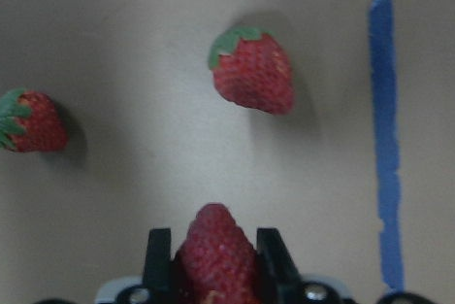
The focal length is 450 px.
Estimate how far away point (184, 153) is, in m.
0.217
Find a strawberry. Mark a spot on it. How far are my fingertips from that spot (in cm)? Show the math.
Where the fingertips would meet: at (214, 257), depth ≈ 16.0 cm
Strawberry: at (248, 63), depth ≈ 17.0 cm
Ahead = object depth - fingertip depth = 17.0 - 16.0 = 1.0 cm
Right of the fingertips ≈ 1.4 cm
Down from the fingertips ≈ -6.9 cm
Distance = sqrt(ahead^2 + right^2 + down^2) = sqrt(1.0^2 + 1.4^2 + (-6.9)^2) = 7.1 cm
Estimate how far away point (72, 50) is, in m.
0.218
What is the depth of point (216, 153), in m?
0.213
